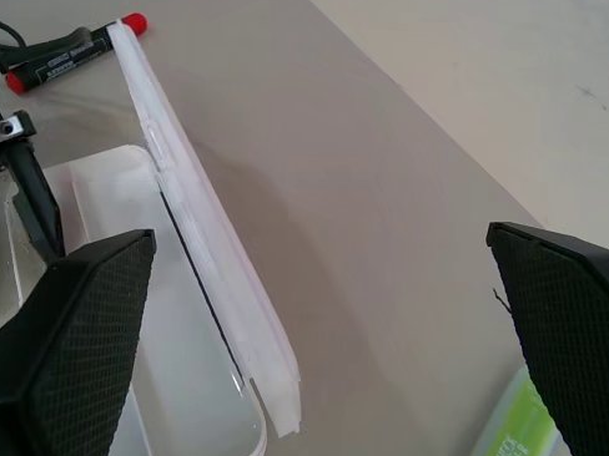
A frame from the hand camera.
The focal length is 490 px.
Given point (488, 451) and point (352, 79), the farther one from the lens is point (352, 79).
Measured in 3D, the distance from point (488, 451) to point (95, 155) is 26.5 centimeters.
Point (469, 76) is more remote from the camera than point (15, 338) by 31.9 centimeters.
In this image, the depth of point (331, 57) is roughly 38.4 centimeters.
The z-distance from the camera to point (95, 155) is 30.1 centimeters.
